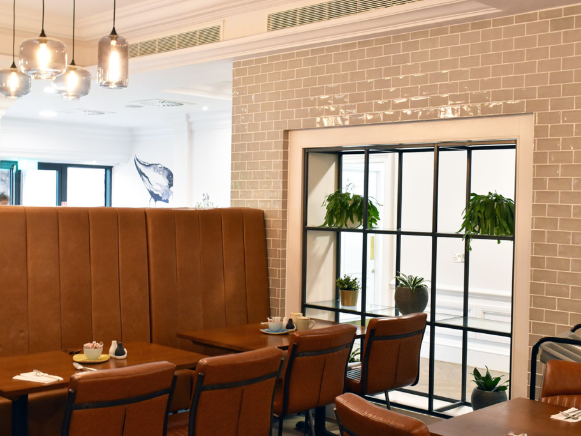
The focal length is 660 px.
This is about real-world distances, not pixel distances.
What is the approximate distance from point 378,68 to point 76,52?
3.37 metres

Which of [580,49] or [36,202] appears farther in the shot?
[36,202]

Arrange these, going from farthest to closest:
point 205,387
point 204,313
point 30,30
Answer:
point 30,30 > point 204,313 > point 205,387

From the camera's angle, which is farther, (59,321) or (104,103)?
(104,103)

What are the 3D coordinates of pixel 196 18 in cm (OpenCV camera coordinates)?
(-81, -172, 566)

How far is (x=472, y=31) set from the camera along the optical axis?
425 centimetres

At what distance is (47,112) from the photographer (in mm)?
10336

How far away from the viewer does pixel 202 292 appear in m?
4.99

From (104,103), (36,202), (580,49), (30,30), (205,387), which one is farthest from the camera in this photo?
(36,202)

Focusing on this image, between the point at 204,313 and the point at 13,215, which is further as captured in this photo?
the point at 204,313

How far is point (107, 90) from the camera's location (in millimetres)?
7866

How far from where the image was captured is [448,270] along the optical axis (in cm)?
660

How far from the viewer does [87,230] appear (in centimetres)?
432

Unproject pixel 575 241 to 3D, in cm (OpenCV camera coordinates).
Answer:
(165, 14, 384)

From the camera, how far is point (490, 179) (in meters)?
6.21

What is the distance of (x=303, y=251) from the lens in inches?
211

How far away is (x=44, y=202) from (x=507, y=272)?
894 cm

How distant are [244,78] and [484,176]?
245cm

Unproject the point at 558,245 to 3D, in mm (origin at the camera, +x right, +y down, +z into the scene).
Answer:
(1575, 161, 3897)

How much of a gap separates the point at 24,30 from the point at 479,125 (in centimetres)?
432

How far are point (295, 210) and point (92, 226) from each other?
1.71 metres

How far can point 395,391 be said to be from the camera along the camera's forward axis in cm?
510

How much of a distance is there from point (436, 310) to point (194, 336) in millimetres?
2059
